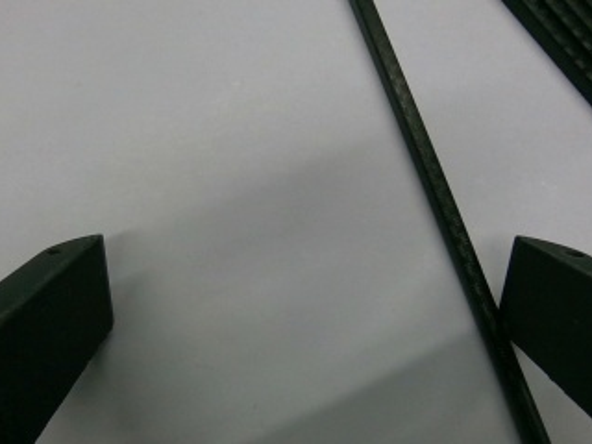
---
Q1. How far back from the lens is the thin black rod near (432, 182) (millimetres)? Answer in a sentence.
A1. From the viewpoint of this photo, the thin black rod near (432, 182) is 120 mm away.

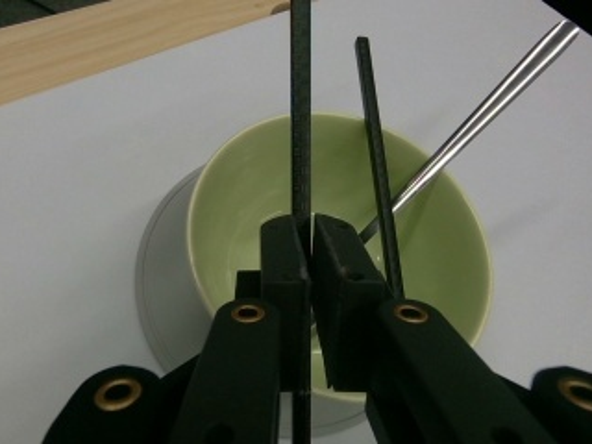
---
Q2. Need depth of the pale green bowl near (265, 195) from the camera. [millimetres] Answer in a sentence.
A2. The pale green bowl near (265, 195) is at a depth of 198 mm.

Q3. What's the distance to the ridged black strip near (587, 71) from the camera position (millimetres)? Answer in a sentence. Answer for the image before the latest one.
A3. The ridged black strip near (587, 71) is at a depth of 127 mm.

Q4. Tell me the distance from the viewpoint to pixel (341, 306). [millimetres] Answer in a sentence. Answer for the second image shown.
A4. The estimated depth of pixel (341, 306) from the camera is 77 mm.

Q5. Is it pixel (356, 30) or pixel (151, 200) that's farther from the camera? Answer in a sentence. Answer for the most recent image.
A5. Looking at pixel (356, 30) and pixel (151, 200), the one further back is pixel (356, 30).

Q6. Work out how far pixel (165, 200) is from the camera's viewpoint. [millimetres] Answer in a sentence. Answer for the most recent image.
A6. The image puts pixel (165, 200) at a depth of 218 mm.

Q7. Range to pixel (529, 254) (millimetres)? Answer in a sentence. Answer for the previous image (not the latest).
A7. As far as I can tell, pixel (529, 254) is 86 mm from the camera.

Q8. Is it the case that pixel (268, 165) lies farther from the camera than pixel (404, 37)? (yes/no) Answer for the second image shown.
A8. No

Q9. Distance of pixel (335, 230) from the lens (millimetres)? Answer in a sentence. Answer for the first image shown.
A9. The camera depth at pixel (335, 230) is 116 mm.

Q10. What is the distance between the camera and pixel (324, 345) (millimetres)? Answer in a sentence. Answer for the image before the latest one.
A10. The camera is separated from pixel (324, 345) by 110 mm.

